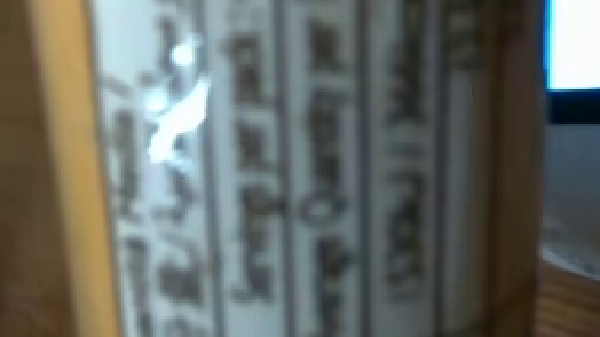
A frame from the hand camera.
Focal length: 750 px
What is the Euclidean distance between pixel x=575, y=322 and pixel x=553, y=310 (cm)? 0.7 cm
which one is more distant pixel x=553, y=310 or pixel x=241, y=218 pixel x=553, y=310
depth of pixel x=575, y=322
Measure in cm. 18.8 cm
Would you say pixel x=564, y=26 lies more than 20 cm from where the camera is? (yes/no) no
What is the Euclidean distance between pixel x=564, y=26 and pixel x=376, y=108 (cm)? 9.0 cm
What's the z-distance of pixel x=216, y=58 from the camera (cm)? 5.0 cm
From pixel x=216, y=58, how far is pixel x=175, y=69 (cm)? 0.3 cm
